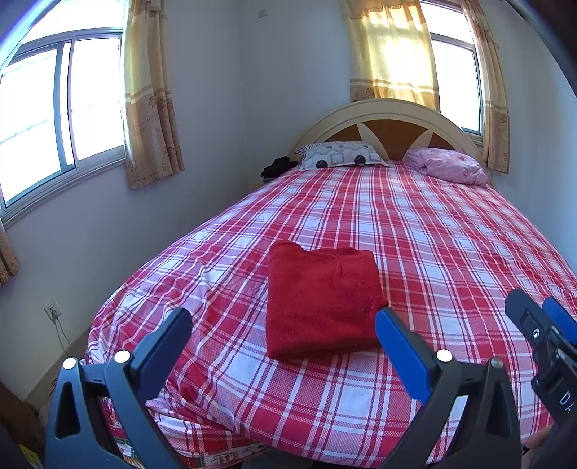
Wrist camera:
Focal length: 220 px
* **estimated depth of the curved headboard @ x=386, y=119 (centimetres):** 145.7
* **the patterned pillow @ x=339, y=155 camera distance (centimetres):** 136.3
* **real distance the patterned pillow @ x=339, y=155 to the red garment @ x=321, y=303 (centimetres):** 128.8
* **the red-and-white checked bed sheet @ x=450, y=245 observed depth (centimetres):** 50.3
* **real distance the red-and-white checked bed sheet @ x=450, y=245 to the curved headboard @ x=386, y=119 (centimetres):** 146.1
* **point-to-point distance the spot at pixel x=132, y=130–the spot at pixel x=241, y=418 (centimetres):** 142.9
